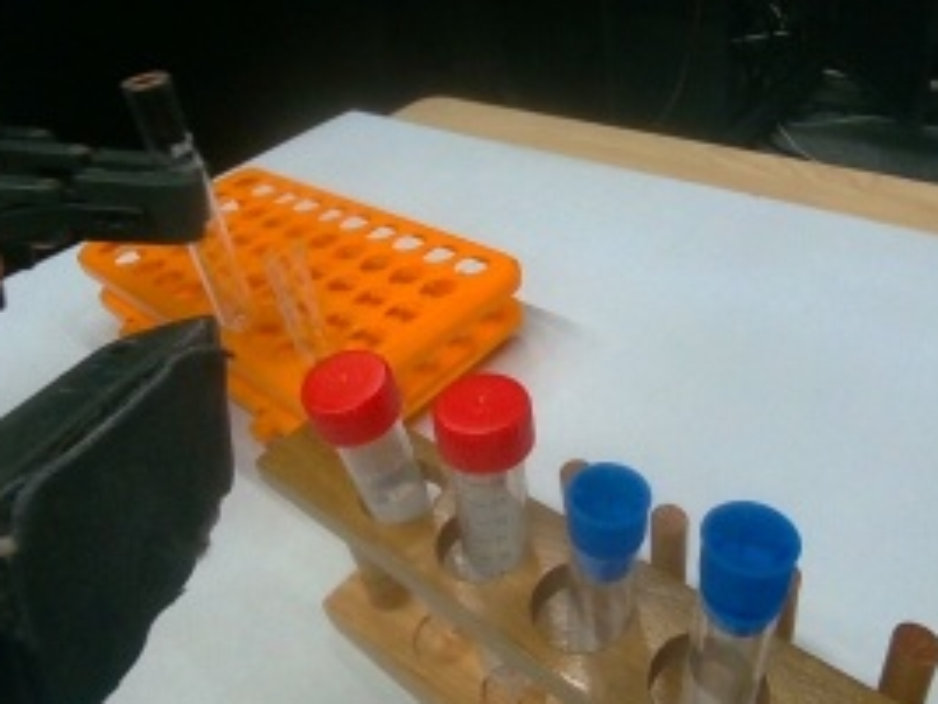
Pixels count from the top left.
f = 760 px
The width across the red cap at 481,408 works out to 19 millimetres.
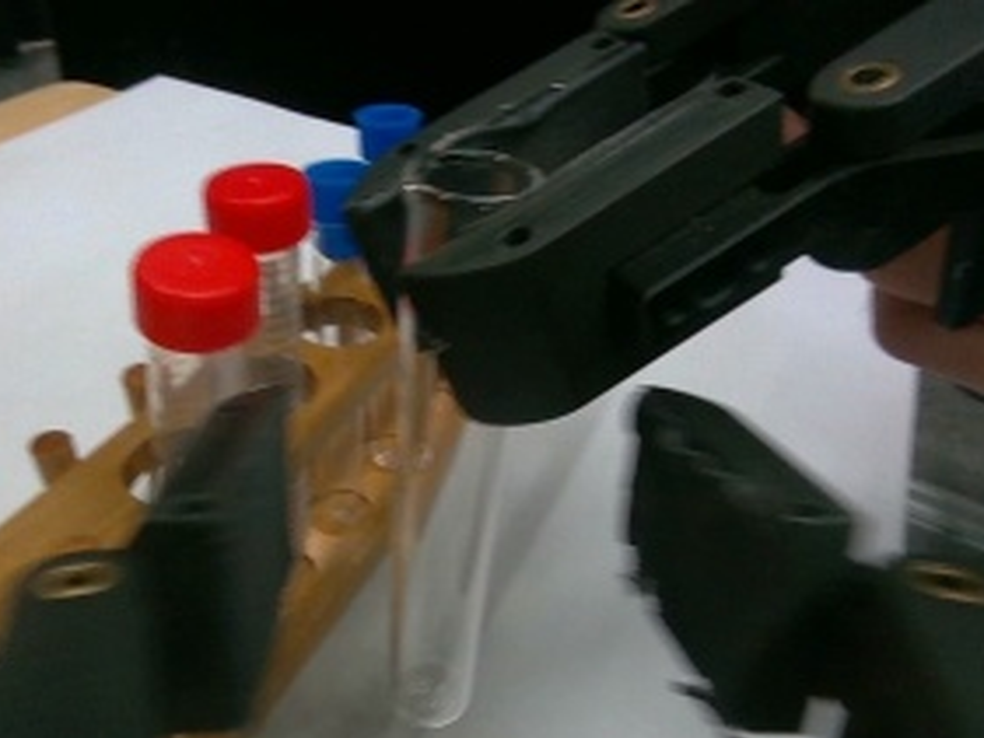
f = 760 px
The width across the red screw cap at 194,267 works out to 19 millimetres.
